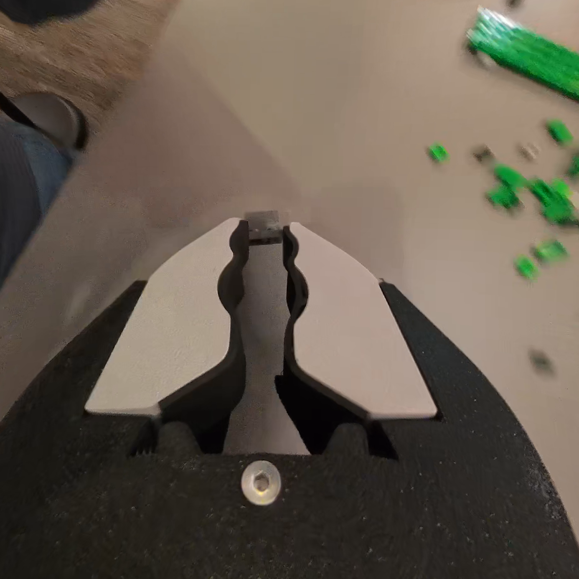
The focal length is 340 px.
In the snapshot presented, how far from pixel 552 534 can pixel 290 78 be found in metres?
0.212

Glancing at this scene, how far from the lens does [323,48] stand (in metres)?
0.193

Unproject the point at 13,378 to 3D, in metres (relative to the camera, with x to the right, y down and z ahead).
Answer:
(-0.130, 0.040, 0.154)

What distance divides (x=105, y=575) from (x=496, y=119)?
0.256m

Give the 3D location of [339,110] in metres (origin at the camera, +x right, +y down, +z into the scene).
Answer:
(0.029, -0.107, 0.190)

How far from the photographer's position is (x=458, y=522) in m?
0.052

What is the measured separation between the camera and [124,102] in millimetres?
174

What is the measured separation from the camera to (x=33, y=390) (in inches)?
2.55

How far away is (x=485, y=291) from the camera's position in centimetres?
18.9

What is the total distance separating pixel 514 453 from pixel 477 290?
0.464 ft

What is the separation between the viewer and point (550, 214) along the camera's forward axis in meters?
0.194

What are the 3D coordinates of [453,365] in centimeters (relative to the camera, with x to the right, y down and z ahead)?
(3.4, 1.5, 7.7)

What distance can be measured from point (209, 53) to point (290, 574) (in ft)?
0.752

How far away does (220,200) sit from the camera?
175 millimetres

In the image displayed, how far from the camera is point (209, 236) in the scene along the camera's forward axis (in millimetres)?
110

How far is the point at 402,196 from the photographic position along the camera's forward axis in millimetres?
189
